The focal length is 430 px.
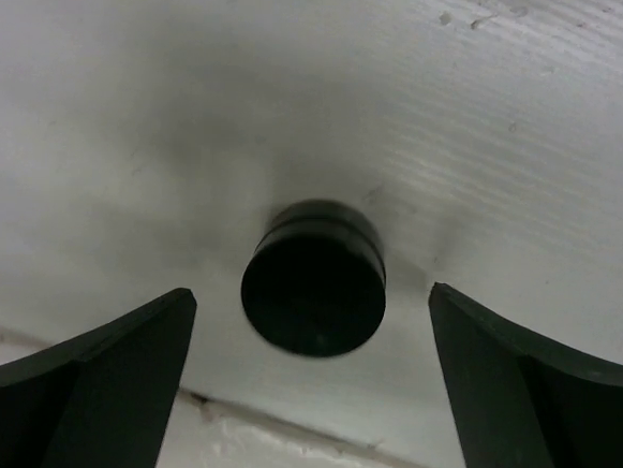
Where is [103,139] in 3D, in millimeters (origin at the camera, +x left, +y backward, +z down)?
(72, -149, -33)

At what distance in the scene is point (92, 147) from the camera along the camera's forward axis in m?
0.151

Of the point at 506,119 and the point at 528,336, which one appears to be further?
the point at 506,119

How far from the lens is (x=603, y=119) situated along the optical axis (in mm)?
128

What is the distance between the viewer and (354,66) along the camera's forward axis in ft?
0.429

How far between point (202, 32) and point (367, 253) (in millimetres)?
85

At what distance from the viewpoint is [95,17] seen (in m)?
0.134

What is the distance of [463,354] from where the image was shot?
0.111 metres

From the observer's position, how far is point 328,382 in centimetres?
18.1

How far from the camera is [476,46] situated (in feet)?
0.410

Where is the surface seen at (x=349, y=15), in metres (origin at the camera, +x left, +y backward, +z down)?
(-0.011, -0.126, -0.065)

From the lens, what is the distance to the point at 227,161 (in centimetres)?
14.7

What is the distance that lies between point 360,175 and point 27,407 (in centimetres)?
10.9

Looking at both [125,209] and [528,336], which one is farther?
[125,209]

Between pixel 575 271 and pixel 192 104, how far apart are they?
14.6 centimetres

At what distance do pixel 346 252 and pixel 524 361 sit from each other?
0.057 metres

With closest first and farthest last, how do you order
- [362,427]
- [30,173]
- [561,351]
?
1. [561,351]
2. [30,173]
3. [362,427]

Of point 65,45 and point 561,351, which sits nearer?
point 561,351

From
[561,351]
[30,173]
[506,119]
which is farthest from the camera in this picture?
[30,173]

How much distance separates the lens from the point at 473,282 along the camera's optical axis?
15.5 cm

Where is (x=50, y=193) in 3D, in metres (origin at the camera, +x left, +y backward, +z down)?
(0.097, -0.160, -0.015)

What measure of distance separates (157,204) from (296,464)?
138 mm

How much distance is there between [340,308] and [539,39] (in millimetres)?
99
